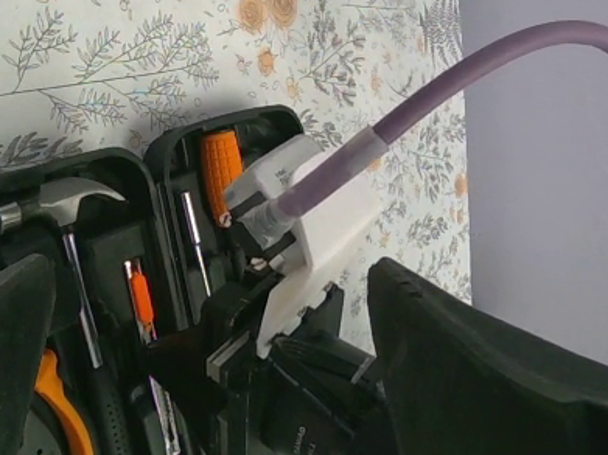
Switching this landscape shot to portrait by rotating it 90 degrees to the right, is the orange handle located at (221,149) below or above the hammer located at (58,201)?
Below
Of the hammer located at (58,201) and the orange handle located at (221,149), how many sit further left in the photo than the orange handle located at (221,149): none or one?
One
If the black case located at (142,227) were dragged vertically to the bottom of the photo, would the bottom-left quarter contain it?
Yes
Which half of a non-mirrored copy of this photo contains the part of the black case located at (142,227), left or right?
Left
